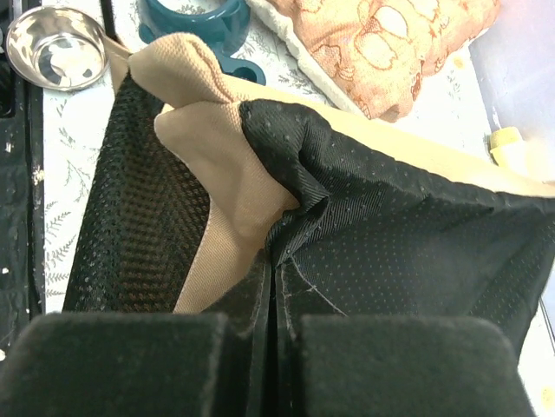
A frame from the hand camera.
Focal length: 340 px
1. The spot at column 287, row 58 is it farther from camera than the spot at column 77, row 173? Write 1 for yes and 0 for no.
1
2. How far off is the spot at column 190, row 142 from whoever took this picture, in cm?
13.0 cm, roughly.
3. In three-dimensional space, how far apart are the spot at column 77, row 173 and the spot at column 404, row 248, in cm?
They're about 40.2 cm apart.
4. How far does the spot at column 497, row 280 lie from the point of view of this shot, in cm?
About 23.7 cm from the camera.
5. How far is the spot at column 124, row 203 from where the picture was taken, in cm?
15.4 cm, roughly.
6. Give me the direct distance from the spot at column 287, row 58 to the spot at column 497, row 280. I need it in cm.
Estimated: 43.4 cm.
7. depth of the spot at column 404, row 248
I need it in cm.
Close to 18.5 cm.
